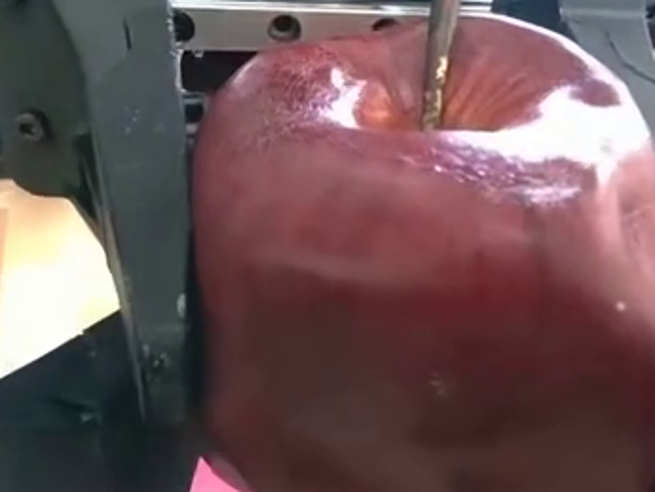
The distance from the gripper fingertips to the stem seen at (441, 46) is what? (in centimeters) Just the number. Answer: 4.7
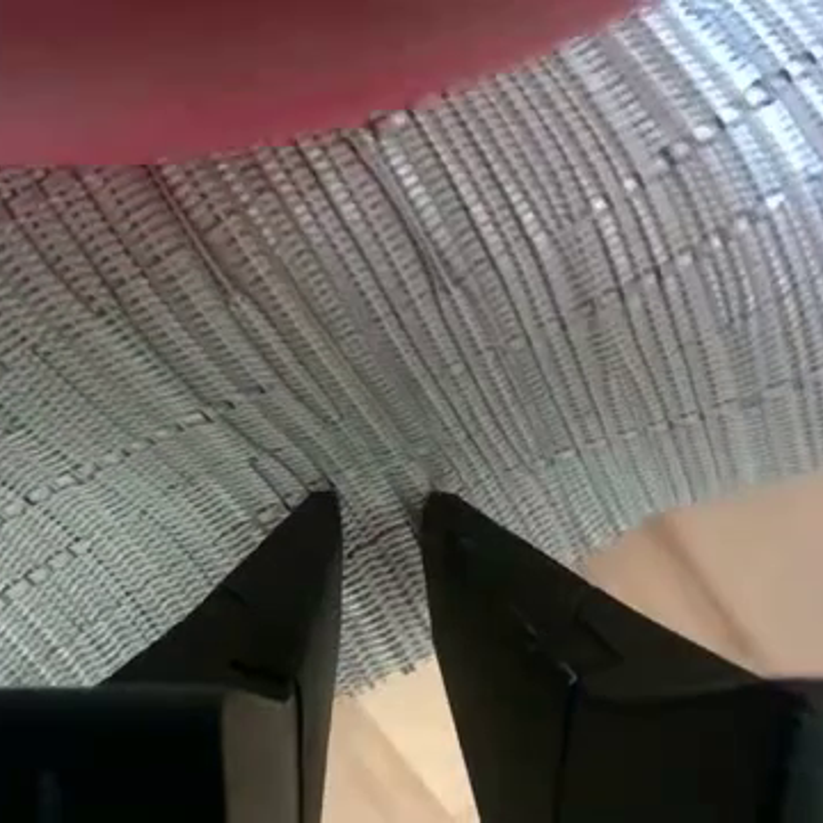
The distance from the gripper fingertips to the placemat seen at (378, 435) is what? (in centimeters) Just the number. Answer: 1.9
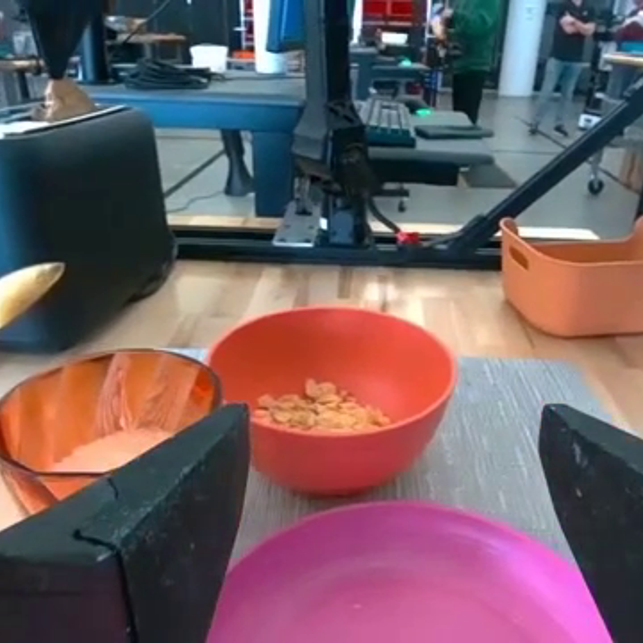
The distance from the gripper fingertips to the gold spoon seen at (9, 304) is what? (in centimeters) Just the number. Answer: 17.7
